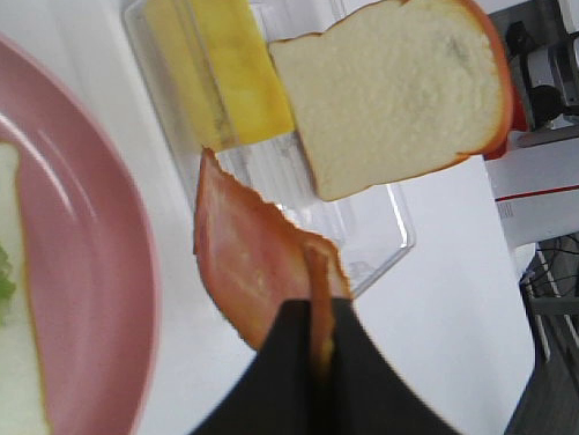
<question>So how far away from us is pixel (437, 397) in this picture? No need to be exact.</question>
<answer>Maybe 48 centimetres.</answer>
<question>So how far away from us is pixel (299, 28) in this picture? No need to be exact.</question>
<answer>Maybe 38 centimetres.</answer>
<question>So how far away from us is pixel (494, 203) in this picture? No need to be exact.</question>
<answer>Maybe 63 centimetres.</answer>
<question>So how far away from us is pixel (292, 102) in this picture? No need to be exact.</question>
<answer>Maybe 36 centimetres.</answer>
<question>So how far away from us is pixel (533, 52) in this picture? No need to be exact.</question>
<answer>Maybe 305 centimetres.</answer>
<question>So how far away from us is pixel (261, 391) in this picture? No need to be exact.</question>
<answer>Maybe 8 centimetres.</answer>
